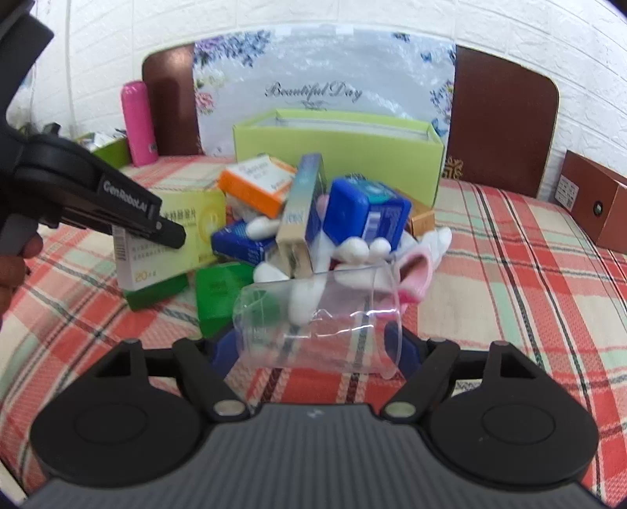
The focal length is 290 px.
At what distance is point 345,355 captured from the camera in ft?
0.360

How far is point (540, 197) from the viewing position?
1.440 feet

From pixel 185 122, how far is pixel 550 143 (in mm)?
734

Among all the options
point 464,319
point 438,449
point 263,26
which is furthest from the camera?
point 263,26

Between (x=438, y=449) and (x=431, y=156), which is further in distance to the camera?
(x=431, y=156)

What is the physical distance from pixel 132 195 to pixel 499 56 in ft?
1.787

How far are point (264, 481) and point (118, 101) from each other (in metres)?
0.846

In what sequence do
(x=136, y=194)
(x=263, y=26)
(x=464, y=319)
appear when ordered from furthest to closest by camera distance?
(x=263, y=26) → (x=464, y=319) → (x=136, y=194)

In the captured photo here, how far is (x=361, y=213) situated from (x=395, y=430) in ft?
0.636

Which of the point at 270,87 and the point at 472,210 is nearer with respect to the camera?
the point at 472,210

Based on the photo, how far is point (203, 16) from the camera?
1.349ft

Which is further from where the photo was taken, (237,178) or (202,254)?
(237,178)

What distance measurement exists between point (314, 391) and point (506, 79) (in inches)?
21.00

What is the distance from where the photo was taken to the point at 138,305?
21.7 cm

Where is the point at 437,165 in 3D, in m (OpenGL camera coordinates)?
(0.151, 0.107, -0.321)

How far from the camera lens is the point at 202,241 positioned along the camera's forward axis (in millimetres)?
236

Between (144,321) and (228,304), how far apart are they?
0.086 m

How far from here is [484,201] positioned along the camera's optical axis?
391mm

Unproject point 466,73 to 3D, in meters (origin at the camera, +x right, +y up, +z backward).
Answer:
(0.253, 0.298, -0.366)

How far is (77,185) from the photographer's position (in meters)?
0.081

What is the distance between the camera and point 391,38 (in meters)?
0.368

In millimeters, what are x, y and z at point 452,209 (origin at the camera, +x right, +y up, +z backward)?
(192, 60, -369)

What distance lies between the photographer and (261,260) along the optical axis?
237 mm
